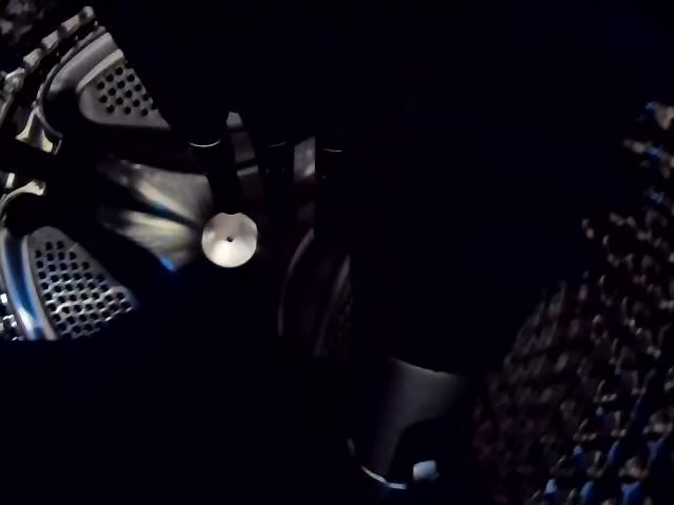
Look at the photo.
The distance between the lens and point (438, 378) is 7 centimetres.
